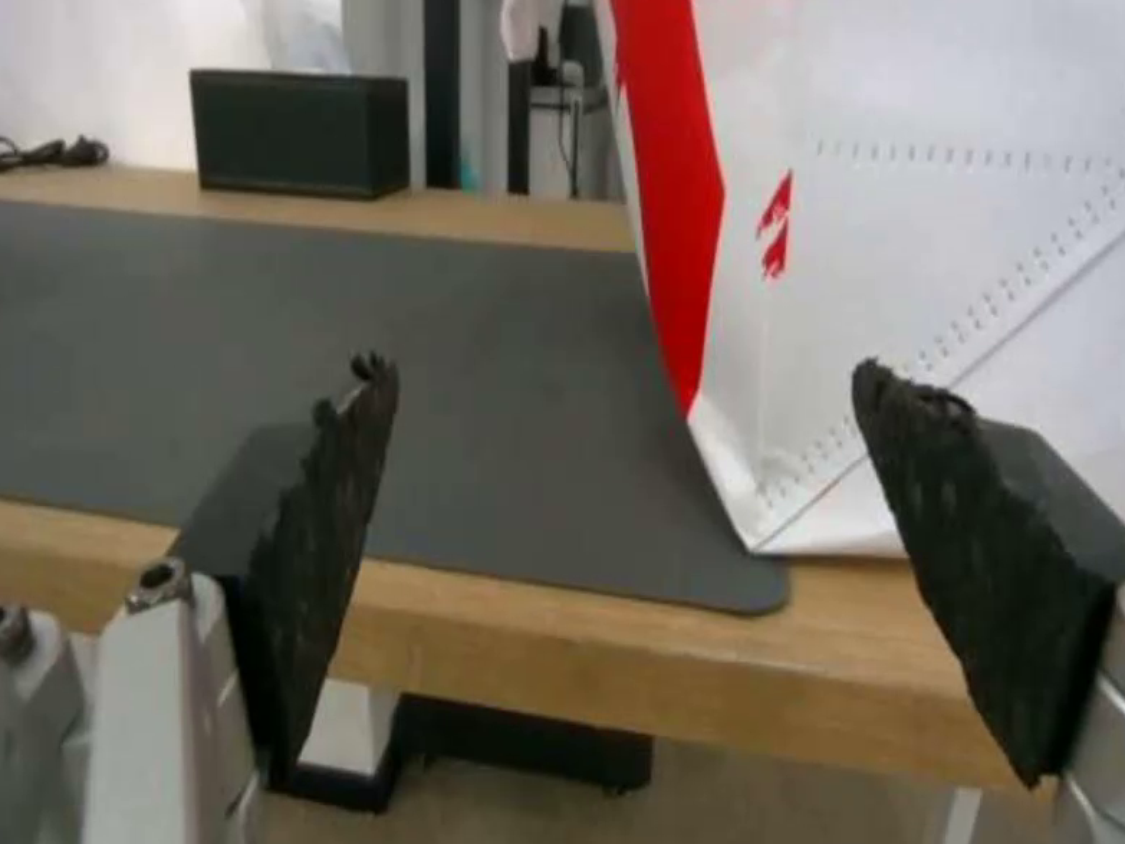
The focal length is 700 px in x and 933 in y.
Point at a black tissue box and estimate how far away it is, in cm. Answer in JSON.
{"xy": [276, 131], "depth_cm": 74.7}
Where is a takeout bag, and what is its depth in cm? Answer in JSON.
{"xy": [937, 124], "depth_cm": 19.6}
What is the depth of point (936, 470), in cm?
11.0
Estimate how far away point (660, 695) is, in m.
0.201
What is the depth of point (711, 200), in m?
0.227
